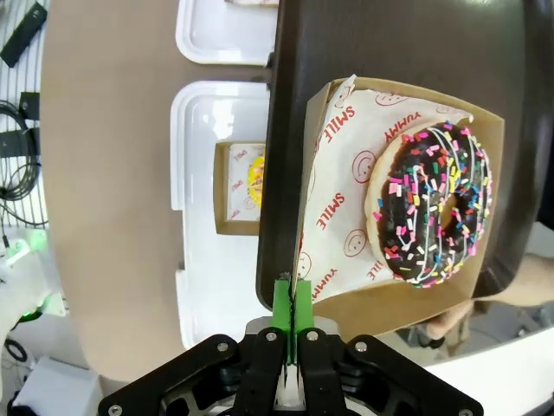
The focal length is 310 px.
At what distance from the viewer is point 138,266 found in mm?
483

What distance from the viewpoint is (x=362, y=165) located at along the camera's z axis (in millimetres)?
181

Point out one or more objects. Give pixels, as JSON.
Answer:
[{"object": "printed paper liner", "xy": [338, 182]}, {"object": "cardboard tray", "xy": [381, 303]}, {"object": "sprinkled chocolate donut", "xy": [430, 204]}]

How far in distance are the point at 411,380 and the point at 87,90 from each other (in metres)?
0.508

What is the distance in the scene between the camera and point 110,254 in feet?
1.547

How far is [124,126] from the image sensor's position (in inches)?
16.23

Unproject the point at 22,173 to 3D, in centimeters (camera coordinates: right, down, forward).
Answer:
(-57.4, -9.4, 53.4)

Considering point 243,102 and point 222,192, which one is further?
point 222,192

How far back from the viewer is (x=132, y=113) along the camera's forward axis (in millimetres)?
408

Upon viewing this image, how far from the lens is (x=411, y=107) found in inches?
7.13

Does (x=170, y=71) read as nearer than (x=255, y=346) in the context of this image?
No

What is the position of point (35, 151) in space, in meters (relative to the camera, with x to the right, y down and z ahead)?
(-0.514, -0.137, 0.518)

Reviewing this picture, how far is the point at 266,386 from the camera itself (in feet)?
0.269

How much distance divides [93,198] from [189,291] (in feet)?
0.708

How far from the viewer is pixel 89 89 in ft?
1.272

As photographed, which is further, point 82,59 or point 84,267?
point 84,267

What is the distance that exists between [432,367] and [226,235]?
0.619 m

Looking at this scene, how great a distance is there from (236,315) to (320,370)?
453 mm
